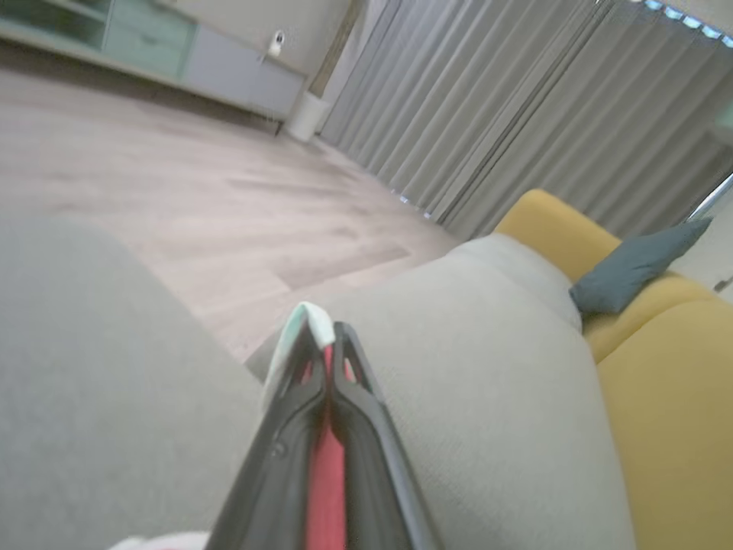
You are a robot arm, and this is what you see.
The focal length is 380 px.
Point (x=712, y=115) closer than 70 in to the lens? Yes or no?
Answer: No
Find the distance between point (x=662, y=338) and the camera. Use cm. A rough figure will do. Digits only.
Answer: 104
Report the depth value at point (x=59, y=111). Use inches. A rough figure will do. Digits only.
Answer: 53
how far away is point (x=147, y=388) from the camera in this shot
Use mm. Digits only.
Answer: 256
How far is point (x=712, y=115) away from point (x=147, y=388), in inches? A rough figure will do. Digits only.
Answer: 147
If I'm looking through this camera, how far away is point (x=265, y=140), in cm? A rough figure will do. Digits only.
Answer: 269
